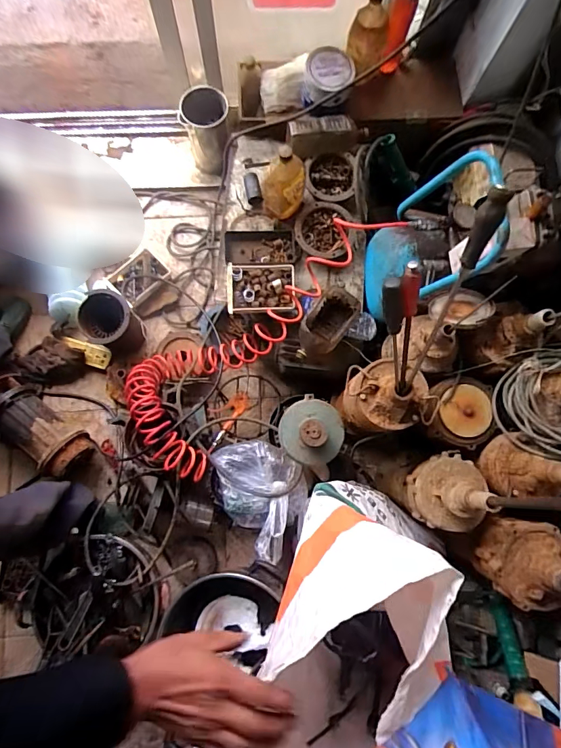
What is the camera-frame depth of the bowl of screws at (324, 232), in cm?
106.0
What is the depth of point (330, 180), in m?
1.042
